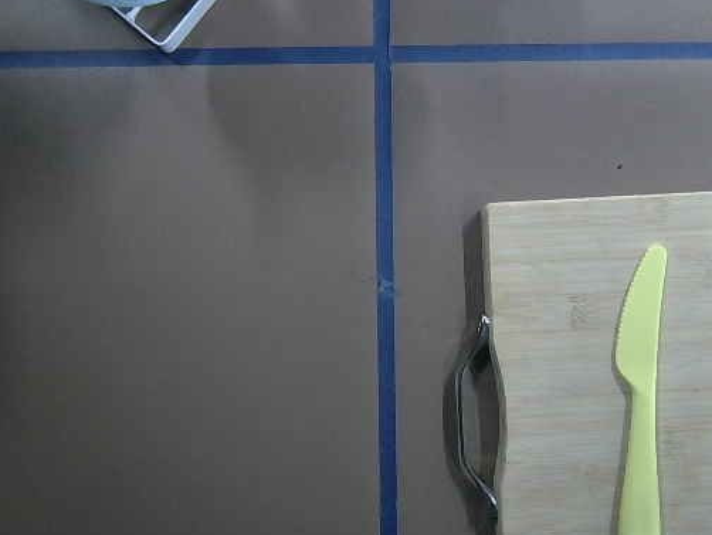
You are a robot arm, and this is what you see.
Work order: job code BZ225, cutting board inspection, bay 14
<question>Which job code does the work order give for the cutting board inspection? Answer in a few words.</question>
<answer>BZ225</answer>
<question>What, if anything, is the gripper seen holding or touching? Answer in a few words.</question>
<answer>Nothing visible</answer>
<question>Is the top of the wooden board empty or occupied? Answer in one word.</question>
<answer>Occupied</answer>
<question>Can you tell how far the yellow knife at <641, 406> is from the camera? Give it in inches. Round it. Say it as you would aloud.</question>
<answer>Fourteen inches.</answer>
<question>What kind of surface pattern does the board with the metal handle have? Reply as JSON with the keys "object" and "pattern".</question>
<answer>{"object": "board", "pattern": "wood grain"}</answer>
